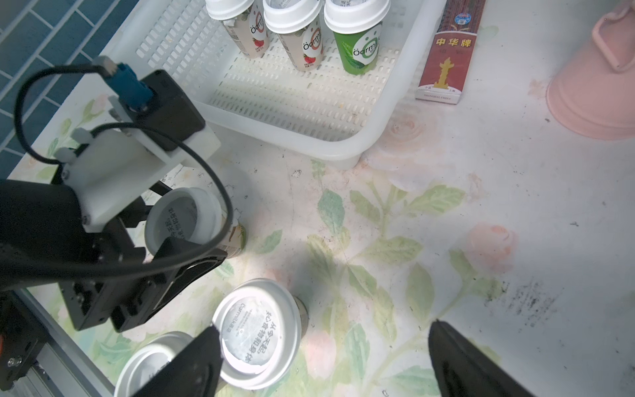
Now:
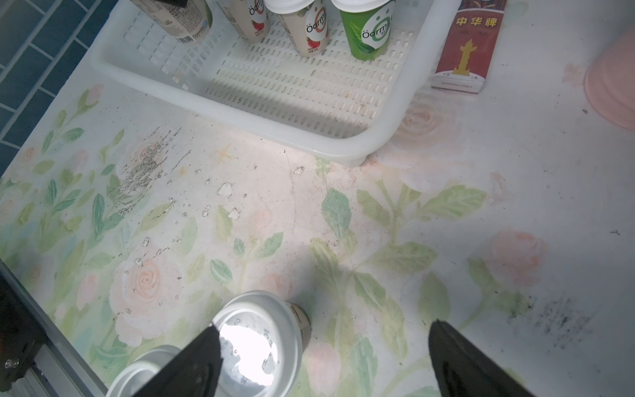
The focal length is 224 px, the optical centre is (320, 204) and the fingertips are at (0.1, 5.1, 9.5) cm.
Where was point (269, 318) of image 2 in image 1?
[272, 300]
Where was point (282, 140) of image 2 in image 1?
[281, 144]
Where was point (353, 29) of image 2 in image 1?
[345, 47]
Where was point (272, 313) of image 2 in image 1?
[274, 296]
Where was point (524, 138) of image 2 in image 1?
[497, 143]
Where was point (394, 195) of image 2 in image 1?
[383, 194]
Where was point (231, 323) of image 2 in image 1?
[235, 308]
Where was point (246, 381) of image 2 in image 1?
[250, 359]
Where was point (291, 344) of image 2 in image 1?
[292, 325]
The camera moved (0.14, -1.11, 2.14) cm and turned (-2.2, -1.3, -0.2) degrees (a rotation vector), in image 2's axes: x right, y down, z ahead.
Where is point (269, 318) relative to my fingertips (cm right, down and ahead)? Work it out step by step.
Same point in image 1: (272, 300)
Lens distortion: small
Without the rotation = (272, 300) rotated by (2.2, 1.3, 0.2) degrees = (278, 289)
Shift in y = 289 - 318 = -29 px
Pixels from centre = 289 - 204 = 85 px
Depth = (focal length * move down - pixels from centre * move ahead) / shift = (224 * (-1.11) - 85 * 2.14) / (-29) = (-248.64 - 181.9) / (-29) = -430.54 / (-29) = 14.8 cm
Right of the camera: about -3.4 cm
Down from the camera: about 7.1 cm
Offset = (right, down, depth) - fingertips = (-3.4, 7.1, 14.8) - (0.1, 5.1, 9.5) = (-3.5, 2.0, 5.3) cm
Between the fingers? no
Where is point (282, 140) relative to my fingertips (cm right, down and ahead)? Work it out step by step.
Same point in image 1: (281, 144)
Lens distortion: small
Without the rotation = (281, 144) rotated by (2.2, 1.3, 0.2) degrees = (286, 135)
Shift in y = 135 - 140 = -5 px, too small to triangulate
Depth by eye: about 15.3 cm
Right of the camera: about -2.5 cm
Down from the camera: about -4.1 cm
Offset = (right, down, depth) - fingertips = (-2.5, -4.1, 15.3) - (0.1, 5.1, 9.5) = (-2.6, -9.2, 5.8) cm
Between the fingers? no
